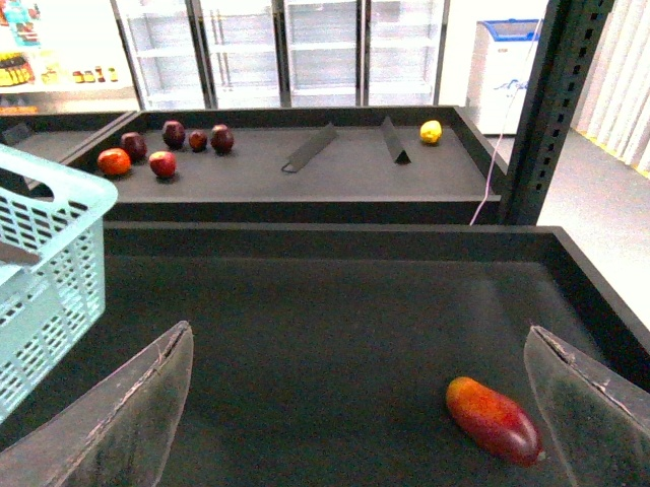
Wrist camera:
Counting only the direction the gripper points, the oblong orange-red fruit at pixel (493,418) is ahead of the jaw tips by 23.1 cm.
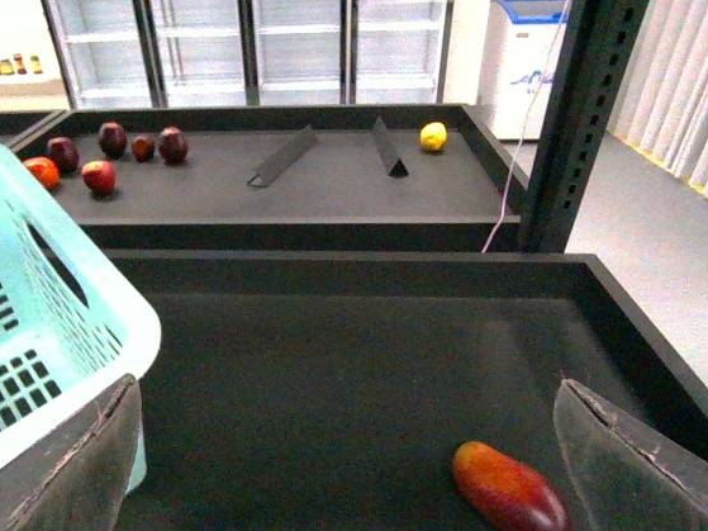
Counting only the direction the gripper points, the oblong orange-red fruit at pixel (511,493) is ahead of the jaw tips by 23.3 cm.
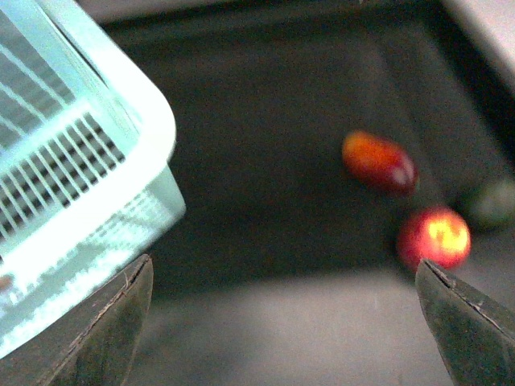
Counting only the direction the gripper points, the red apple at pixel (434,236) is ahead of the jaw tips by 22.2 cm.
